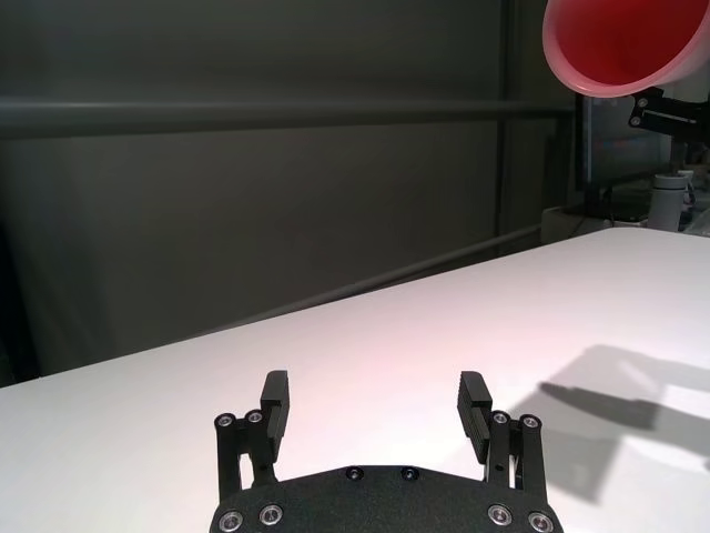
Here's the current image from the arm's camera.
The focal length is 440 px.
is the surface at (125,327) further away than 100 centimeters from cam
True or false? false
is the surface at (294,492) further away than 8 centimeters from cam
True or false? true
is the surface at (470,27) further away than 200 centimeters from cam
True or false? false
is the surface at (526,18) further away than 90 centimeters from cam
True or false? true
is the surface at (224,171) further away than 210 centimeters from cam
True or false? false
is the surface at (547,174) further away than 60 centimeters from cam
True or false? true
